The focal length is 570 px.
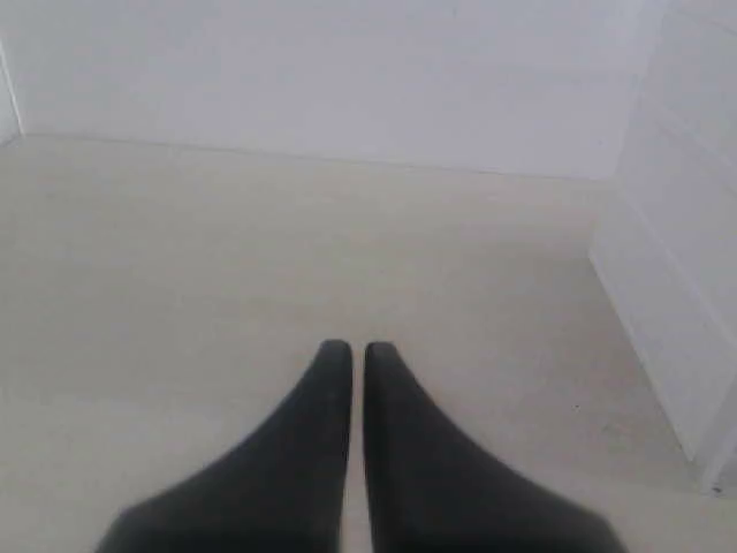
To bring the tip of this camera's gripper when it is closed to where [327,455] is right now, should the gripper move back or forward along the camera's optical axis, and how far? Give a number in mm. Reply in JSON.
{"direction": "back", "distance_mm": 47}

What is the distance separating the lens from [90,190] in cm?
54.6

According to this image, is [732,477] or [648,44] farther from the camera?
[648,44]

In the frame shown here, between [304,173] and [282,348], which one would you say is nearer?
[282,348]

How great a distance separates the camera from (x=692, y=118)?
0.33 m

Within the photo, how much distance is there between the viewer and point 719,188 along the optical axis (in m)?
0.30

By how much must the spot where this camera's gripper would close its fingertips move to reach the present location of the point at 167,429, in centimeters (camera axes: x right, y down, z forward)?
(-11.2, 6.7, 19.9)

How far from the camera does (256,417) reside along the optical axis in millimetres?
325

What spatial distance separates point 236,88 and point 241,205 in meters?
0.12

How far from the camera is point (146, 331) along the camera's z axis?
15.12 inches

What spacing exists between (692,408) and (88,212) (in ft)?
1.60

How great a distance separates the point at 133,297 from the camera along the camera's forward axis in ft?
1.36

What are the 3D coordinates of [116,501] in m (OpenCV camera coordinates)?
(-0.122, 0.123, 0.280)

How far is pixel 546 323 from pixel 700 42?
0.653 feet

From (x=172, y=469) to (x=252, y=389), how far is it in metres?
0.06

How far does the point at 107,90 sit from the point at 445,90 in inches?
13.35

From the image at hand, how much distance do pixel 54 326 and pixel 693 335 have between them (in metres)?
0.40

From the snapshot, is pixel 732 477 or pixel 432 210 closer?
pixel 732 477

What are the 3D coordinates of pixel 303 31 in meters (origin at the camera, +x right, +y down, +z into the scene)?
(-0.059, -0.205, 0.534)

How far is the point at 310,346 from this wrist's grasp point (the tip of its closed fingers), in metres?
0.26

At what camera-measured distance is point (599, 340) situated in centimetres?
39.4

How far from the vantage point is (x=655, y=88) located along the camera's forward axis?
0.38 metres

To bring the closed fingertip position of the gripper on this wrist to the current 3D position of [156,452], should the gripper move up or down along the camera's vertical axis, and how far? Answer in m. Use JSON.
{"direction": "down", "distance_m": 0.076}

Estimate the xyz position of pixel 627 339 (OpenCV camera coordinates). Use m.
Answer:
(0.181, 0.061, 0.397)

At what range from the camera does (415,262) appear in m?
0.47
